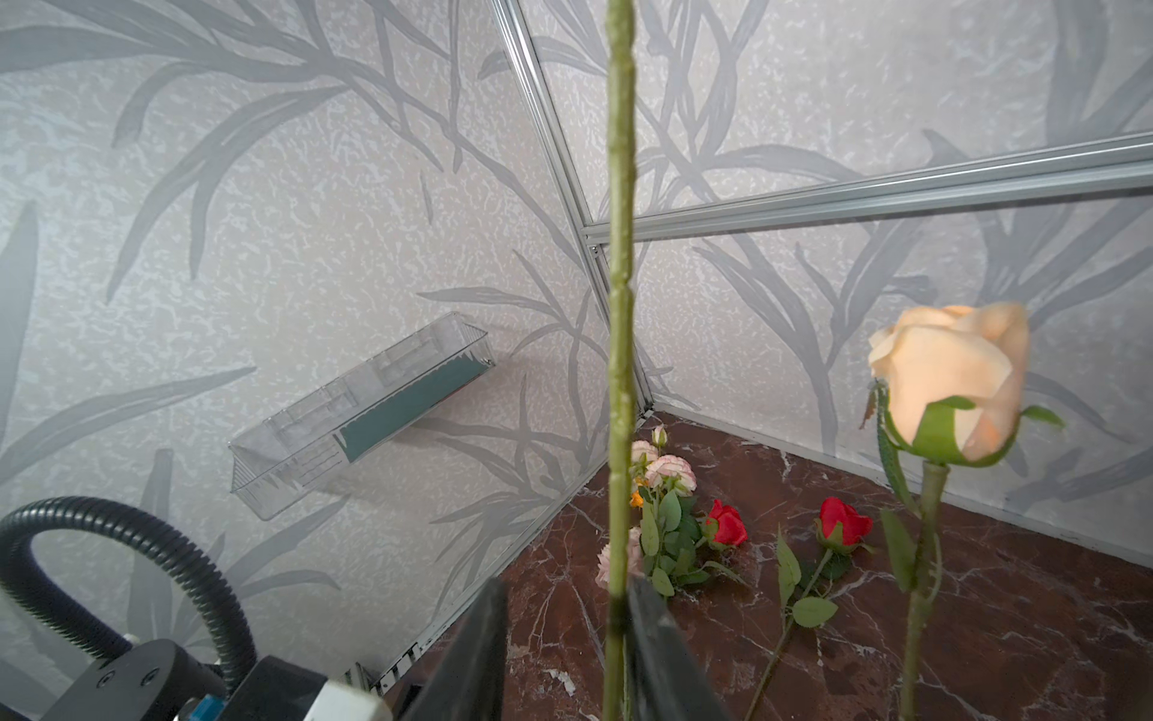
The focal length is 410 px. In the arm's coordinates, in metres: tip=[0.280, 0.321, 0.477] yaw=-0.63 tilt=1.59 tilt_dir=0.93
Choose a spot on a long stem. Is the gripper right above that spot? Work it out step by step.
Long stem: pixel (938, 471)
Where the gripper would land: below the image
Gap right in the image ≈ 0.131 m
Gap up in the image ≈ 0.062 m
Image right, in the arm's axes = (cos(yaw), sin(yaw)) = (cos(-0.63), sin(-0.63)) = (0.808, -0.589)
Image up, in the arm's axes = (-sin(yaw), cos(yaw)) = (0.589, 0.808)
Move = gap right × image right + gap up × image up = 0.131 × (0.808, -0.589) + 0.062 × (0.589, 0.808) = (0.142, -0.027) m
Target = tip + move = (0.280, 0.321) + (0.142, -0.027) = (0.422, 0.294) m
Length of the move = √(0.142² + (-0.027)²) = 0.145 m
Lined up (within 0.02 m)? 0.145 ≥ 0.02, so no
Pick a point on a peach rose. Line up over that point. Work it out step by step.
Peach rose: pixel (950, 351)
Where the gripper would land: below the image
Gap right in the image ≈ 0.140 m
Gap up in the image ≈ 0.068 m
Image right, in the arm's axes = (cos(yaw), sin(yaw)) = (cos(-0.63), sin(-0.63)) = (0.808, -0.589)
Image up, in the arm's axes = (-sin(yaw), cos(yaw)) = (0.589, 0.808)
Move = gap right × image right + gap up × image up = 0.140 × (0.808, -0.589) + 0.068 × (0.589, 0.808) = (0.153, -0.028) m
Target = tip + move = (0.280, 0.321) + (0.153, -0.028) = (0.433, 0.293) m
Length of the move = √(0.153² + (-0.028)²) = 0.156 m
Lined up before the move (within 0.02 m)? 0.156 ≥ 0.02, so no
